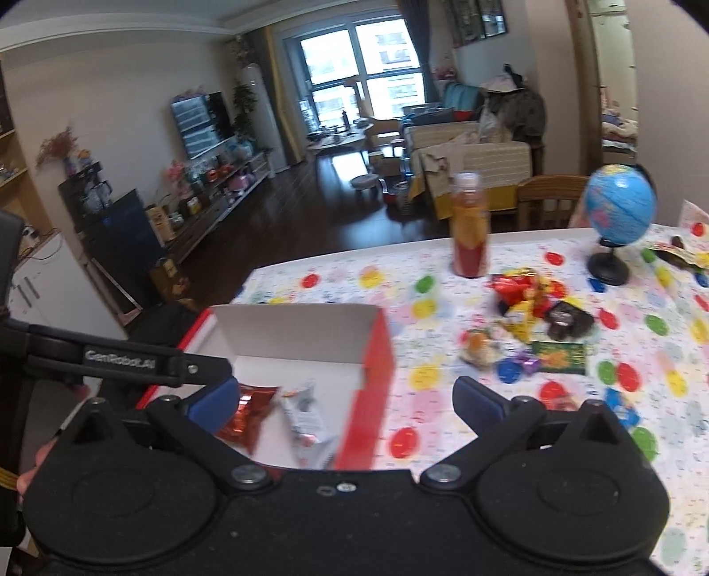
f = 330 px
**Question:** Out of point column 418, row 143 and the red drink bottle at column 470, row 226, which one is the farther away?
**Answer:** Point column 418, row 143.

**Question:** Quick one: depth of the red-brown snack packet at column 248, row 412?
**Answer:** 0.395 m.

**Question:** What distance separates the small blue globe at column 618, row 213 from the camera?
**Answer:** 0.373 m.

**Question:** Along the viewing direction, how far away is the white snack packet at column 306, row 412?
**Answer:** 0.403 m.

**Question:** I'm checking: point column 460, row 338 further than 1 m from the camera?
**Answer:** No.

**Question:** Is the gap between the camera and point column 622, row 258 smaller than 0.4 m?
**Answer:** No.

